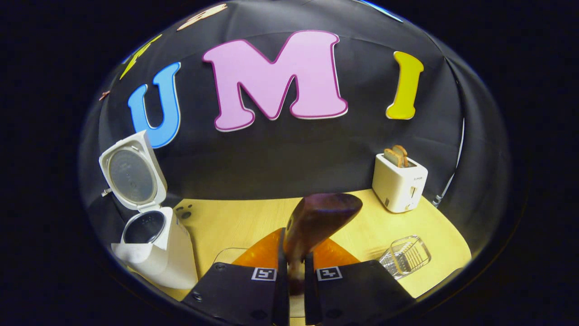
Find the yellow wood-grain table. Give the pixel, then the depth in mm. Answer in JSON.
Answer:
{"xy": [235, 222], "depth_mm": 460}

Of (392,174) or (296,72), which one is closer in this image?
(296,72)

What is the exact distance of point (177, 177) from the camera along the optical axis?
470mm

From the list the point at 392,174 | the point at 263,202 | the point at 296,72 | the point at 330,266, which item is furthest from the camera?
the point at 263,202

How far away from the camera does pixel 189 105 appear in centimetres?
30.0

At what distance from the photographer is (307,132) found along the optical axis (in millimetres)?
394

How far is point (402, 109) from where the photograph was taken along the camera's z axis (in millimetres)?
350

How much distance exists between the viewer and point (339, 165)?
475 mm

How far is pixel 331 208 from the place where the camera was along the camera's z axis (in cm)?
6.2

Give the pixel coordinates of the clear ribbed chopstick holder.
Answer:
[405, 256]

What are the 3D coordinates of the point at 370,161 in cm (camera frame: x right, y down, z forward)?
(29.2, -2.3, 47.6)

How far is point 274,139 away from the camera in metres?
0.397

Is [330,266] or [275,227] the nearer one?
[330,266]

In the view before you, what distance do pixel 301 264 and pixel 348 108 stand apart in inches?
15.90

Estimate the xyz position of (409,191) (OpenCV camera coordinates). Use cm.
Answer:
(34.8, 8.1, 31.5)

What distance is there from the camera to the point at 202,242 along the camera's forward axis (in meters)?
0.359

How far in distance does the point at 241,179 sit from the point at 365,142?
0.446 m

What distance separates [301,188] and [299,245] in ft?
1.492

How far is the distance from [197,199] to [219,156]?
1.173ft
